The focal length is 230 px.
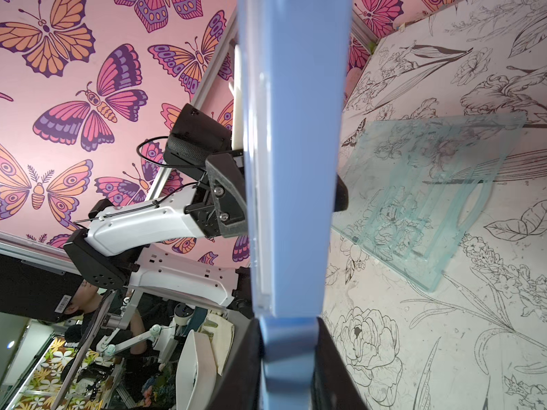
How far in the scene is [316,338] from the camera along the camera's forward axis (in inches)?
2.90

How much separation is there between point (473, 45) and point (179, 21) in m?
0.692

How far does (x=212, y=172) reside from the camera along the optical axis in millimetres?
180

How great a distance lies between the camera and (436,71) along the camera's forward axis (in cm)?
44.8

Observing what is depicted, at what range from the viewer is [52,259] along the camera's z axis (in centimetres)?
70.6

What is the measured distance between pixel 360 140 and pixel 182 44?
21.58 inches

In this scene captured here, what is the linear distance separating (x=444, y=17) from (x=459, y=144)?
0.339m

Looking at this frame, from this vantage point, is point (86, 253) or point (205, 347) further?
point (205, 347)

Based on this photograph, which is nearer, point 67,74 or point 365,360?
point 365,360

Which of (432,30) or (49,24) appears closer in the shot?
(432,30)

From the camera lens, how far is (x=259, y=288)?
2.84 inches

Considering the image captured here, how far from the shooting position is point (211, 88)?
0.695 meters

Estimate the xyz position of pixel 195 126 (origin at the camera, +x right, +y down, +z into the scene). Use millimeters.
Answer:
(-84, -80, 257)

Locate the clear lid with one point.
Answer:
(425, 191)

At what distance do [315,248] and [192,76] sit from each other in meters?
0.752

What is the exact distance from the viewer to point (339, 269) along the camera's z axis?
0.473 metres

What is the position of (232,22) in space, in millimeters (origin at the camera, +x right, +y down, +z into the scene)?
(-111, -478, 644)

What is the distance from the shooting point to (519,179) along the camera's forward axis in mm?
268
